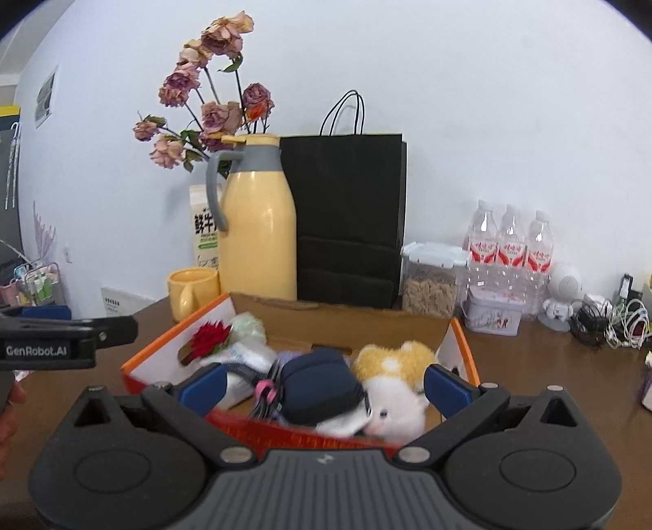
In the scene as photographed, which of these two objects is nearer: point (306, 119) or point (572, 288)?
point (572, 288)

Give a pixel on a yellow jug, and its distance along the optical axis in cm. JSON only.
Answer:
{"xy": [258, 236], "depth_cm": 45.9}

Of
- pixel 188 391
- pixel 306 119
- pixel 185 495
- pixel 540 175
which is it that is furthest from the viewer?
pixel 306 119

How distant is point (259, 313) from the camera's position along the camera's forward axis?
1.439ft

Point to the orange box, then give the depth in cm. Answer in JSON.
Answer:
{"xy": [465, 347], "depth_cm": 30.1}

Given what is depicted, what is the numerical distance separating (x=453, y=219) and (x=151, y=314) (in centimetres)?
63.2

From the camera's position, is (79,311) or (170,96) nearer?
(170,96)

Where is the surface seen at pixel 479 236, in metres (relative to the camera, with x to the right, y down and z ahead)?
(0.297, -0.112, 0.531)

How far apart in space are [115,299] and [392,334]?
1181 mm

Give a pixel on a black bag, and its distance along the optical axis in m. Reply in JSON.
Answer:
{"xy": [350, 215], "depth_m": 0.537}

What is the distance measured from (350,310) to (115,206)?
1029 millimetres

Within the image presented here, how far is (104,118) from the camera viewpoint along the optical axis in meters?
0.808

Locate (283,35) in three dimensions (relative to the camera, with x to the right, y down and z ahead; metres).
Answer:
(-0.105, -0.633, 0.536)

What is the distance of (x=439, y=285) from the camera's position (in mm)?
495

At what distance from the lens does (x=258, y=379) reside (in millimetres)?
288

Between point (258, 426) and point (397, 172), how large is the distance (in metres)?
0.435

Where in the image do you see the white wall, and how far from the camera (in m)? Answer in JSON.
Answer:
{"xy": [489, 102], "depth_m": 0.460}

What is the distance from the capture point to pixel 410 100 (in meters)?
0.517

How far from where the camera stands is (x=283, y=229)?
47.7 centimetres

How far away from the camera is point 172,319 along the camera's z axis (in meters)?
0.503

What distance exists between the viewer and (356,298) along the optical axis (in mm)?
576
